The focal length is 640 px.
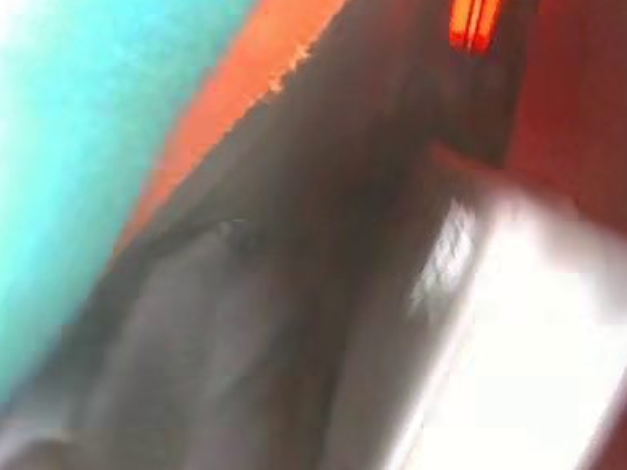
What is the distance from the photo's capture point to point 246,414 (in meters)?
0.14

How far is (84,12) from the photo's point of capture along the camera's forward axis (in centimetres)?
6.7

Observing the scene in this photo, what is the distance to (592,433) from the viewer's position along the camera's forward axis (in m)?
0.08

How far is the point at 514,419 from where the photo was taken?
0.279 ft

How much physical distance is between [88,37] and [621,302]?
0.07 meters

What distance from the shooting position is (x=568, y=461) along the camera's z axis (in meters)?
0.08

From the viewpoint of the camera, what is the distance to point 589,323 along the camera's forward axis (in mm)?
81

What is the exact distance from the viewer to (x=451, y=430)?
3.45 inches

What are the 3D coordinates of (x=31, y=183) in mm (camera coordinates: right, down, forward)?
(-29, -5, 67)

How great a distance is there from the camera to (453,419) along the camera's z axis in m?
0.09

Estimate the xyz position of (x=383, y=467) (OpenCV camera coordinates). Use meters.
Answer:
(0.010, 0.032, 0.090)

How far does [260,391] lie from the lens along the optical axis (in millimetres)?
143

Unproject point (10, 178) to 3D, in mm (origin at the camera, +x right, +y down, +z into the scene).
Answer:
(-31, -6, 67)
